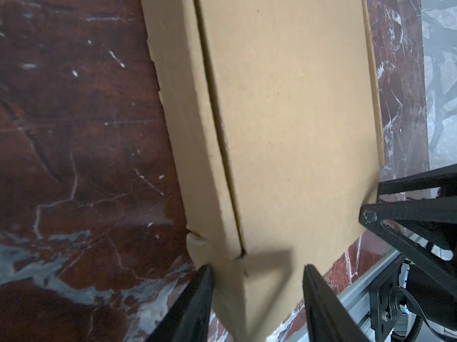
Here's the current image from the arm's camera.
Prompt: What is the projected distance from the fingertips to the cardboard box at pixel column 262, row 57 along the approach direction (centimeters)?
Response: 3.4

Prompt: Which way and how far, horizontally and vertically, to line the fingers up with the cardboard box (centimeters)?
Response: 0.2 right, 8.6 up

